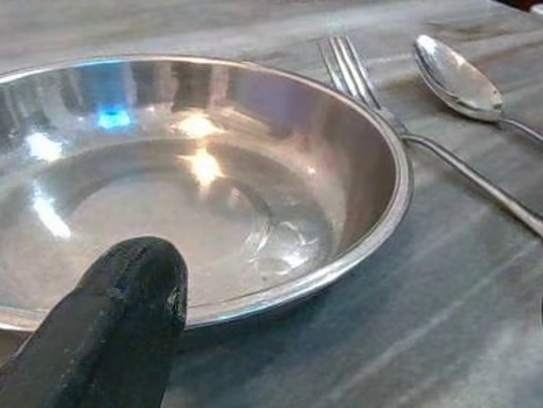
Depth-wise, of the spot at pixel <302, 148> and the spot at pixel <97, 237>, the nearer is the spot at pixel <97, 237>.
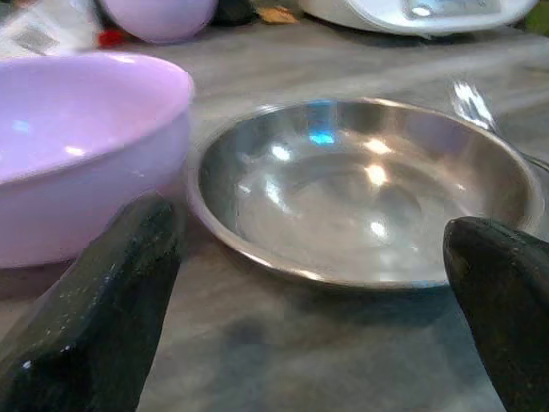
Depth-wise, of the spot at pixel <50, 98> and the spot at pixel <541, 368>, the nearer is the spot at pixel <541, 368>.
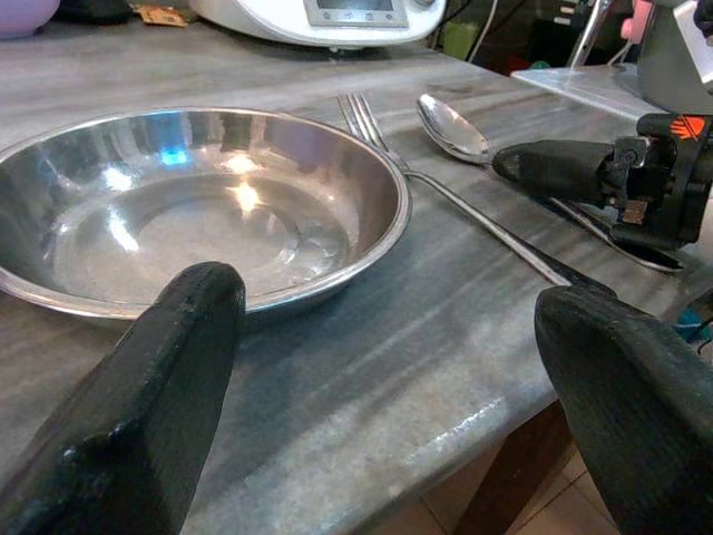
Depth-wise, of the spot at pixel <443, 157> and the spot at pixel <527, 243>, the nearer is the spot at pixel <527, 243>.
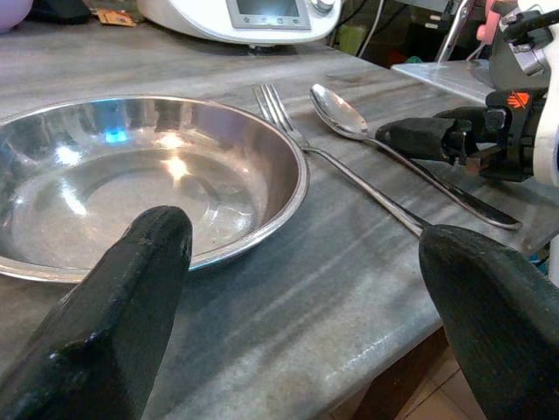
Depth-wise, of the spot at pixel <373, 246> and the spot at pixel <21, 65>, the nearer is the spot at pixel <373, 246>.
